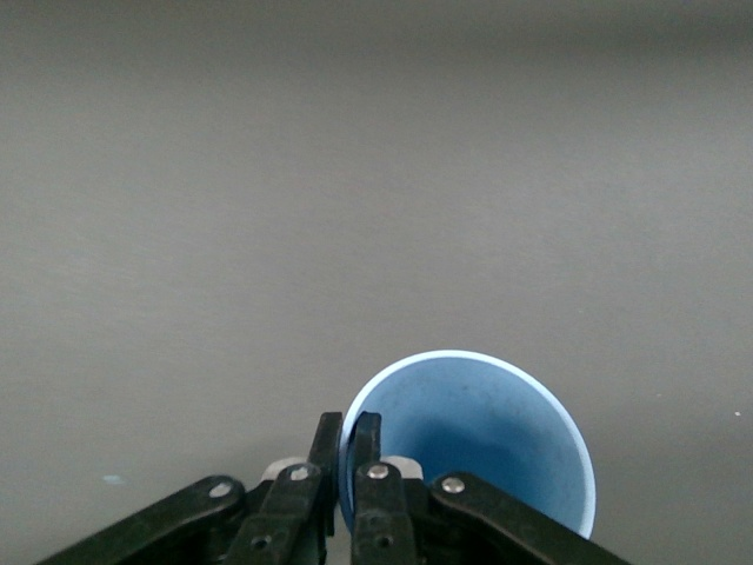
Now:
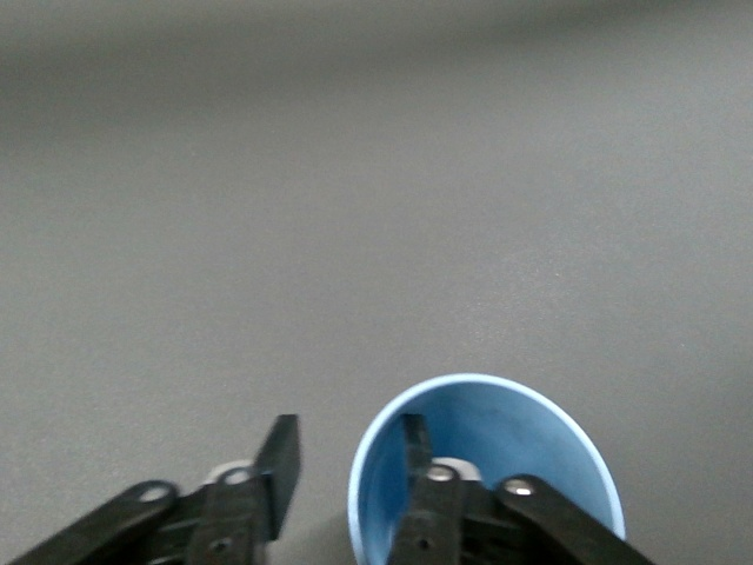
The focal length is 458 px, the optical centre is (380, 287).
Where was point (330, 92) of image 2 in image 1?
[427, 74]
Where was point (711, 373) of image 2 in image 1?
[667, 424]
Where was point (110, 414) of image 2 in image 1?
[198, 348]
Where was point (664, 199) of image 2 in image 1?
[696, 263]
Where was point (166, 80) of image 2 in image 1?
[273, 23]
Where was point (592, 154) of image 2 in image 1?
[650, 202]
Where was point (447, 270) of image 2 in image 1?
[487, 287]
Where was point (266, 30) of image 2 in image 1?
out of view
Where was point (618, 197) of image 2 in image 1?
[657, 251]
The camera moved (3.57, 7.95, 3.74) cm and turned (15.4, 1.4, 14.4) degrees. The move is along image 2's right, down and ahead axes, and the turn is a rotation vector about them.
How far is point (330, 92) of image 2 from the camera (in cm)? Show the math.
Same point in image 1: (427, 74)
Lens distortion: small
With the camera's turn undone = (427, 74) rotated by (-15.4, -1.4, -14.4) degrees = (377, 206)
Shift in y = 206 - 92 = 114 px
Pixels from centre = 206 - 287 = -81 px
Depth = (focal length * move down - pixels from centre * move ahead) / shift = (458 * 7.95 - (-81) * 3.74) / 114 = (3641.1 - (-302.94)) / 114 = 3944.04 / 114 = 34.6 cm
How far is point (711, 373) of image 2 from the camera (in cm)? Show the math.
Same point in image 1: (667, 424)
Lens distortion: small
With the camera's turn undone = (667, 424) rotated by (-15.4, -1.4, -14.4) degrees = (723, 482)
Shift in y = 482 - 373 = 109 px
Pixels from centre = 482 - 287 = 195 px
Depth = (focal length * move down - pixels from centre * move ahead) / shift = (458 * 7.95 - 195 * 3.74) / 109 = (3641.1 - 729.3) / 109 = 2911.8 / 109 = 26.7 cm
